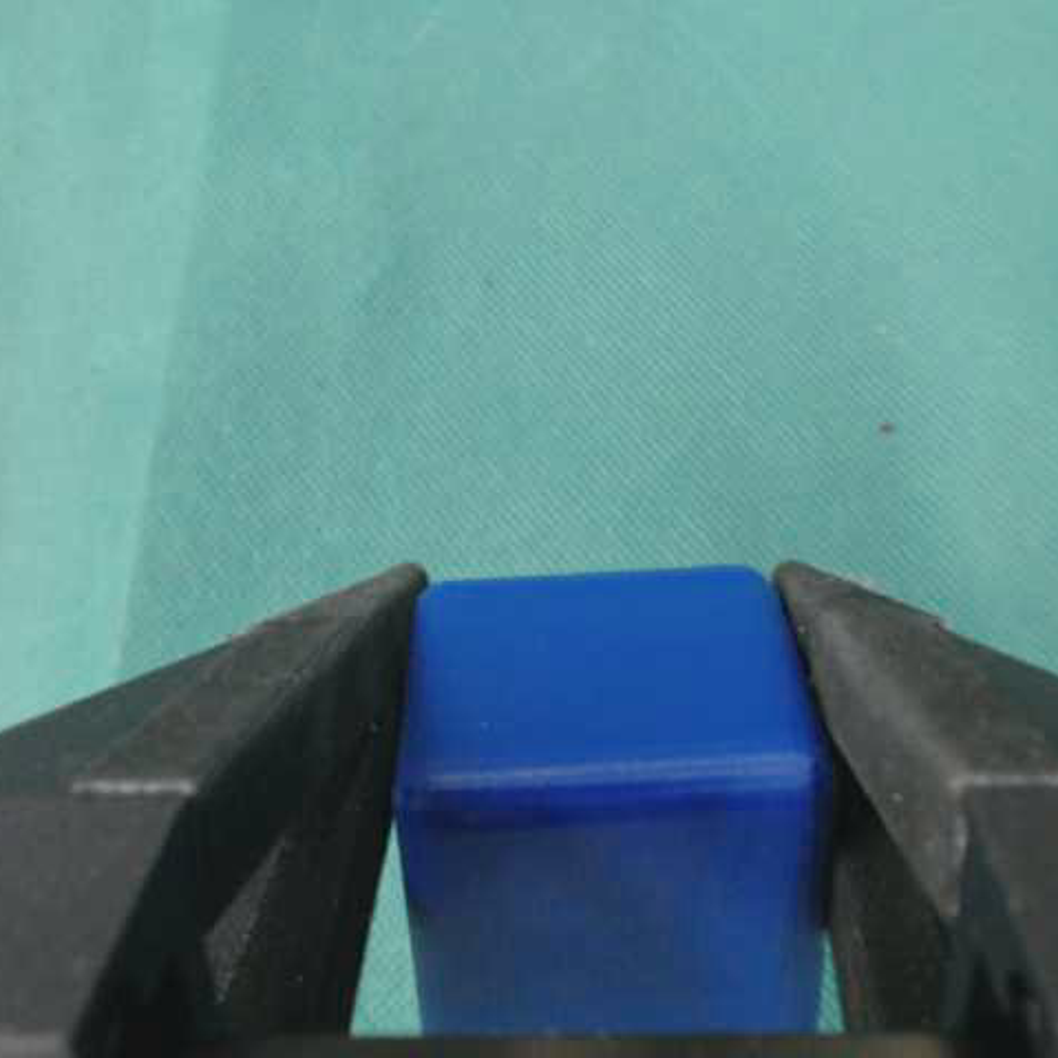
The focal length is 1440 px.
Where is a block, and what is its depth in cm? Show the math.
Pixel: (608, 763)
Edge pixels: (396, 802), (826, 799)
Apparent span = √((826 - 396)² + (802 - 799)²) = 430 px
True span ≈ 3.5 cm
Distance from the camera = focal length × true span / apparent span = 1440 × 3.5 / 430 = 11.7 cm
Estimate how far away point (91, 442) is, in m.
0.23
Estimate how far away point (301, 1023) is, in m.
0.12
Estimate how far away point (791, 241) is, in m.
0.24
